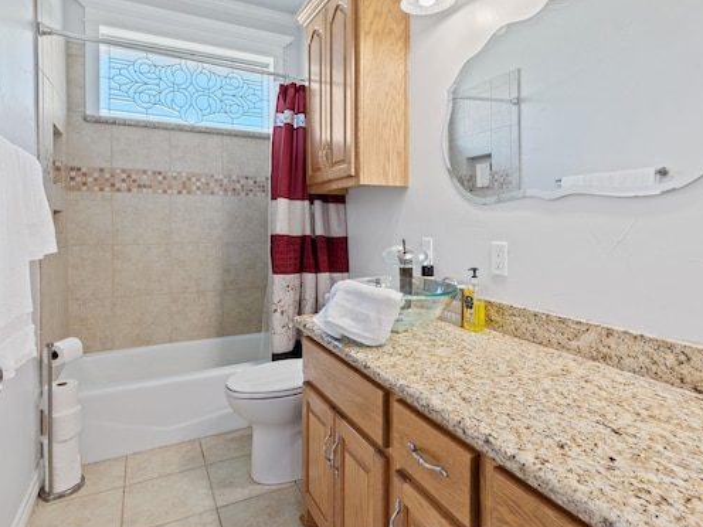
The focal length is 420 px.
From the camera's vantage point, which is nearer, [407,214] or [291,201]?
[407,214]

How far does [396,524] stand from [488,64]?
4.77 ft

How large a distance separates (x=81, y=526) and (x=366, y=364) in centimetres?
146

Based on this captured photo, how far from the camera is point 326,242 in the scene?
8.24 feet

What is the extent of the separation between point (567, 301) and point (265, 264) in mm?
2353

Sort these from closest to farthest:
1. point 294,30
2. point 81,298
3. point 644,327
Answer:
point 644,327 → point 81,298 → point 294,30

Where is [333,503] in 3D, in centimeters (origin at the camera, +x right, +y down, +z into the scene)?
(-5, 76, 130)

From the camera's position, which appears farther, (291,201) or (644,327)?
(291,201)

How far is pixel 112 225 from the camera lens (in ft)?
8.99

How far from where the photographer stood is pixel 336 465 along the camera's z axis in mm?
1271

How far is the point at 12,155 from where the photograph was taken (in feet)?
3.97

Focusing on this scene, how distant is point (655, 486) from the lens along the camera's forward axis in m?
0.54

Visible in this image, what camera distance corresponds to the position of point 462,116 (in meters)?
1.60

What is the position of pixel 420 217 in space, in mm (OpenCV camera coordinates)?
(305, -201, 1854)

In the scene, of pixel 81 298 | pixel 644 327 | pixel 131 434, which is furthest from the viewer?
pixel 81 298

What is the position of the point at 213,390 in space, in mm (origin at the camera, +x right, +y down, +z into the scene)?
(-783, 724, 2387)

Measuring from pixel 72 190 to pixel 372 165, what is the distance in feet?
6.43

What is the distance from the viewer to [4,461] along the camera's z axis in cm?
147

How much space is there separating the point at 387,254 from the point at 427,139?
1.70 feet

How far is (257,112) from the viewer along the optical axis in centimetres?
316

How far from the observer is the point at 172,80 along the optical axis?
2.91 metres

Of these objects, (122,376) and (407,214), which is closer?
(407,214)

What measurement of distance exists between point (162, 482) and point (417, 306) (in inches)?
59.1
